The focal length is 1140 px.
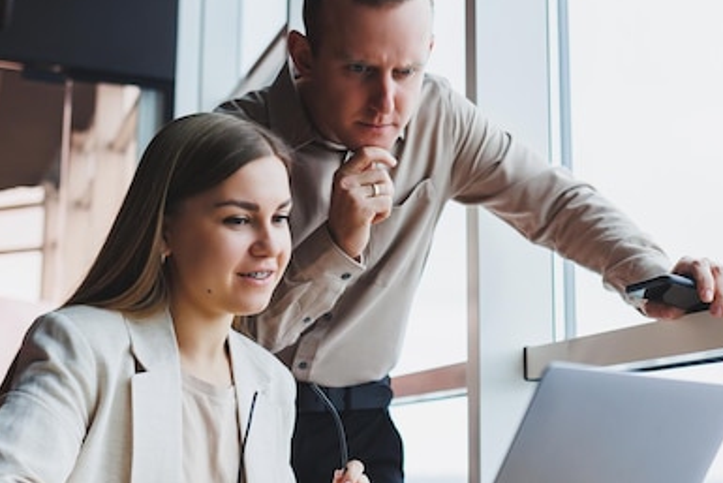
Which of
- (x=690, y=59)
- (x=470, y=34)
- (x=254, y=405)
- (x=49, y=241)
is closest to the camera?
(x=254, y=405)

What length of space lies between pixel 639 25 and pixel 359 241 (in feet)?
2.08

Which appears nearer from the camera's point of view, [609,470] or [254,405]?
[609,470]

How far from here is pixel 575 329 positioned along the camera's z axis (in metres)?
2.08

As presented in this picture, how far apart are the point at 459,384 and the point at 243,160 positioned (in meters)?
0.98

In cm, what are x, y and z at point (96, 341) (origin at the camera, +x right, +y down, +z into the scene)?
(-29, 11, 124)

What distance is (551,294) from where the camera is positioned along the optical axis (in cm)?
210

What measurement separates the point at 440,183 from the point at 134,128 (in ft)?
8.59

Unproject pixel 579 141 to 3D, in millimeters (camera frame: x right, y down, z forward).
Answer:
(401, -183, 2111)

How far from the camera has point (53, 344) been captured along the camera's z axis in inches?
47.7

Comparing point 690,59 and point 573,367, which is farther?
point 690,59

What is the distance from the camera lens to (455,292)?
2406mm

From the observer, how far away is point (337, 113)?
5.66ft

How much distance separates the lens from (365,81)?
1678 mm

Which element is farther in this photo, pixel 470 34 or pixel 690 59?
pixel 470 34

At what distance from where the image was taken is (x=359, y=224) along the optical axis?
63.8 inches

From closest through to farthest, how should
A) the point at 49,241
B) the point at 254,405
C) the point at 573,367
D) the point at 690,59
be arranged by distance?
1. the point at 573,367
2. the point at 254,405
3. the point at 690,59
4. the point at 49,241

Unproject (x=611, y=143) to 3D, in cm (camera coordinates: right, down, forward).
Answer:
(44, -17, 200)

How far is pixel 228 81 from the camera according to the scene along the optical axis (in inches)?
165

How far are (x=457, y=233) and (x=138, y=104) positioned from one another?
220 cm

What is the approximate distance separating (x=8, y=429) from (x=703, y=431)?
638mm

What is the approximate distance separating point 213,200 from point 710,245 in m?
0.78

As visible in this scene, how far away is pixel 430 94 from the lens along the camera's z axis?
1.89 meters
